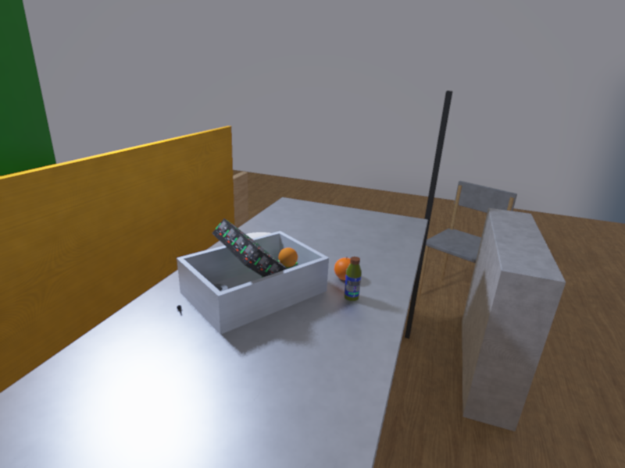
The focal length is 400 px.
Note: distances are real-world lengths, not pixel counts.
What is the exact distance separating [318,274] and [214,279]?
0.34 meters

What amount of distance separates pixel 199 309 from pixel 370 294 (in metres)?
0.53

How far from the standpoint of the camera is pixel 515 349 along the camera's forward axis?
70.12 inches

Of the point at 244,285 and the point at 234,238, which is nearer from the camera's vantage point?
the point at 244,285

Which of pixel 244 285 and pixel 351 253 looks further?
pixel 351 253

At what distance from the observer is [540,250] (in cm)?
187.7

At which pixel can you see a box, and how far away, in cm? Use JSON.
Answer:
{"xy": [247, 249], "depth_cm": 108.7}

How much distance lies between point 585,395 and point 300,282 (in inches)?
77.86

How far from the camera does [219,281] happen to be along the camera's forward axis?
130.0 cm

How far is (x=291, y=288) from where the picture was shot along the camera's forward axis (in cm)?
117.1

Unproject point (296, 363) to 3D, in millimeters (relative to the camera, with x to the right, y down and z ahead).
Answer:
(-39, 315, 965)

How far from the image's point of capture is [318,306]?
3.935 feet

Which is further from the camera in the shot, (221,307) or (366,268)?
(366,268)

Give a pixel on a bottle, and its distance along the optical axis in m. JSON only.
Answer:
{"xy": [353, 280], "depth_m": 1.205}

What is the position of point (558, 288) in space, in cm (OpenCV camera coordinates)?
(100.8, 22.6, 162.5)

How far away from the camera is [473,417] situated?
1981mm

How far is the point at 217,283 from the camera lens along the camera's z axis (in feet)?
4.22

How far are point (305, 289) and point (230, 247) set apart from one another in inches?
10.49

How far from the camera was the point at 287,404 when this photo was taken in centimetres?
84.6
